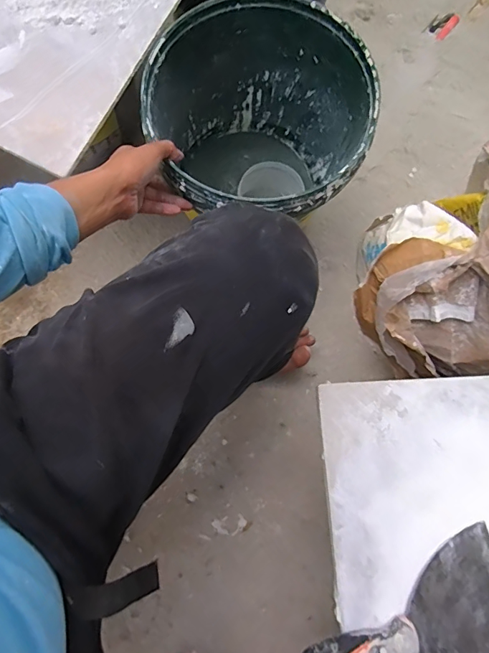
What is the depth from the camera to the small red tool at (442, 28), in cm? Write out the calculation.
Edge pixels: (457, 14), (434, 39)
Actual size across the line of sight ~ 7.8 cm
Size in the image = sqrt((457 - 434)**2 + (39 - 14)**2) = 34 px
Focal length ~ 430 px
Distance from the camera = focal length * actual size / size in the image = 430 * 7.8 / 34 = 98.6 cm
